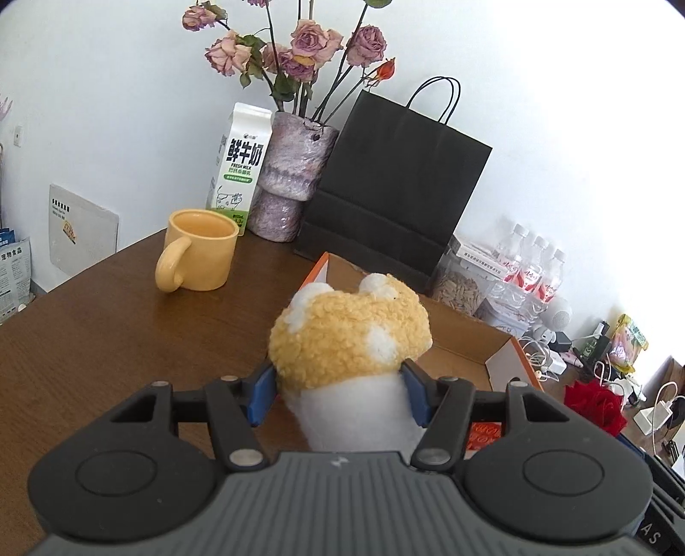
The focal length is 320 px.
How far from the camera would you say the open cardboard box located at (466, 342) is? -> It's 47.0 cm away.
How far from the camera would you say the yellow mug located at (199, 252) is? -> It's 34.8 cm away.
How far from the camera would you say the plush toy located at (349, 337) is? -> It's 12.8 cm away.
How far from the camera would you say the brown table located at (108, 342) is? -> It's 24.8 cm away.
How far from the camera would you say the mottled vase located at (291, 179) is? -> It's 53.5 cm away.
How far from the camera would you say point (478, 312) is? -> It's 61.5 cm away.
